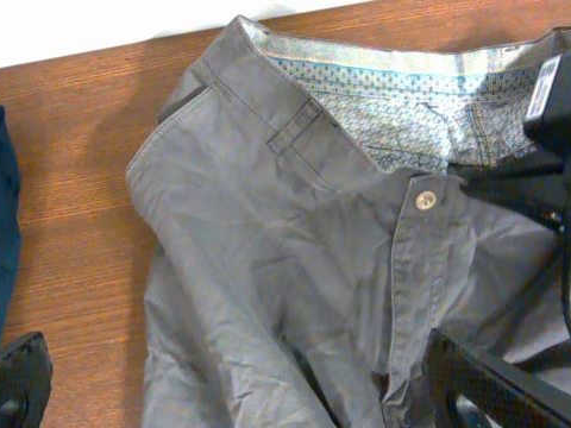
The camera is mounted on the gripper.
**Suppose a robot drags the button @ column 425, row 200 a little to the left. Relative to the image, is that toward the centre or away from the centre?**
toward the centre

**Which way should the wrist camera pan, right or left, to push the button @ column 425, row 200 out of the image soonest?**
left

